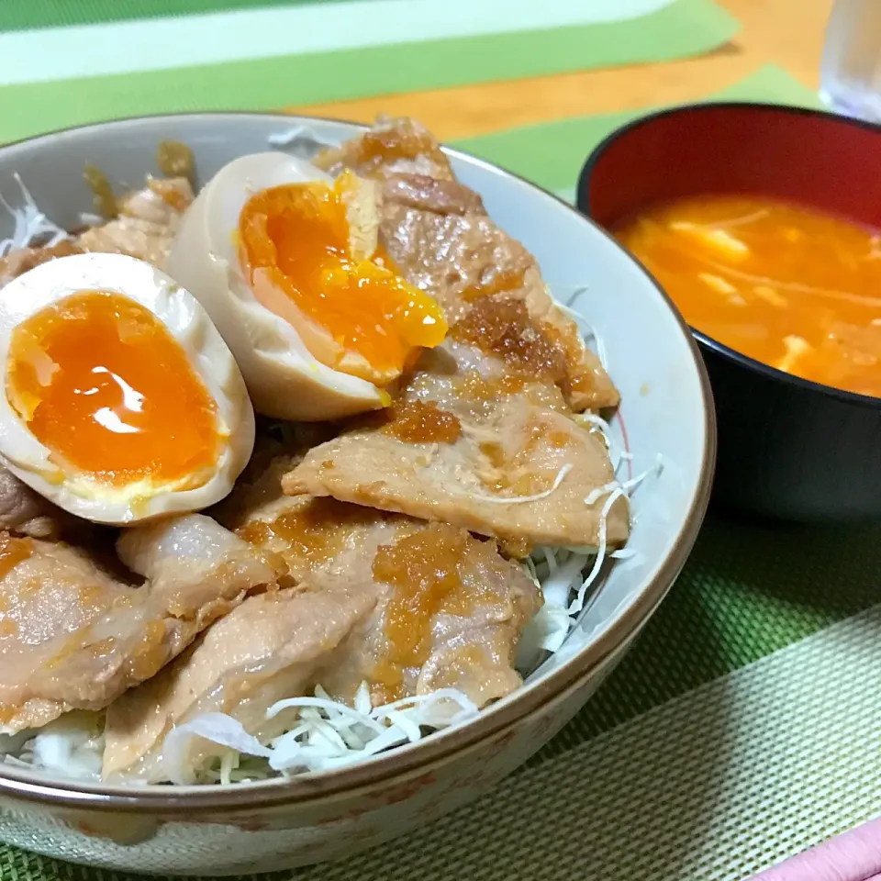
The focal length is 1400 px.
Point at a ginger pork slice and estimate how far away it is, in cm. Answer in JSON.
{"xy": [334, 622], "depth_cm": 23.3}
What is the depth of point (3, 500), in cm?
24.6
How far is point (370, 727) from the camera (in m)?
0.234
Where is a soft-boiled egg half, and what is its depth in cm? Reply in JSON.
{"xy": [301, 287], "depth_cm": 27.5}
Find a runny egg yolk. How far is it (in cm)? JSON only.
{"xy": [113, 394], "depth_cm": 25.2}
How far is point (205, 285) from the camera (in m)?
0.262
